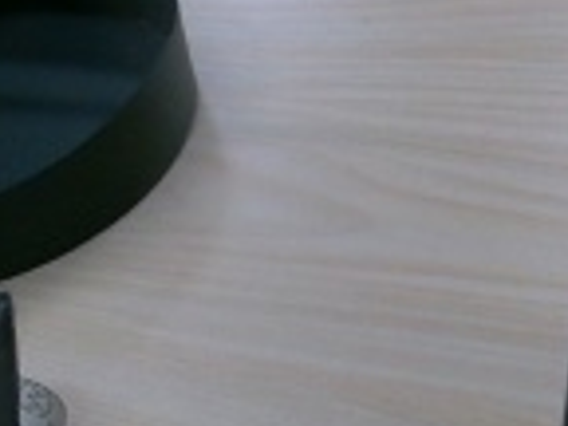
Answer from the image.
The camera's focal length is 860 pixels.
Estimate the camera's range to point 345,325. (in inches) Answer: Around 8.4 in.
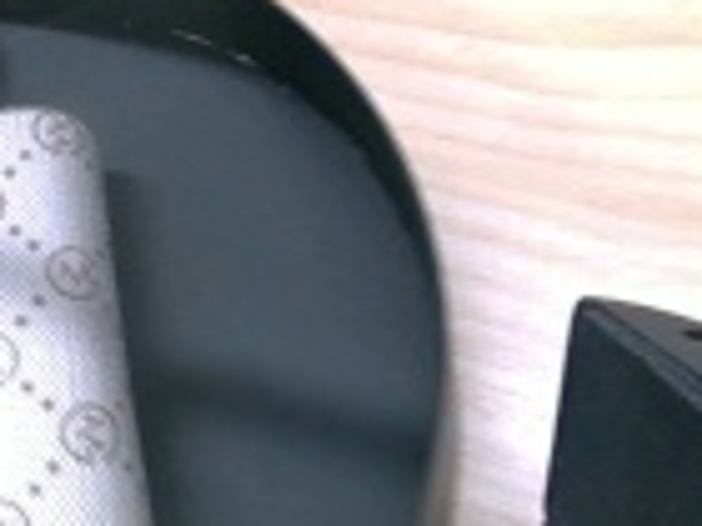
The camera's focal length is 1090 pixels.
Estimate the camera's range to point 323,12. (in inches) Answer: Around 7.6 in.
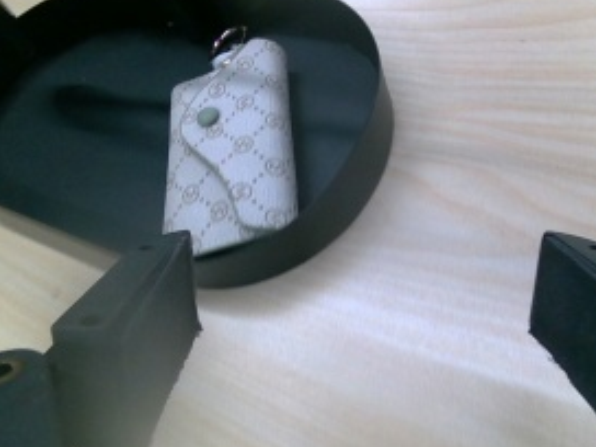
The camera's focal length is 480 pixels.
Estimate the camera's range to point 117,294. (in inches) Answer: Around 2.9 in.
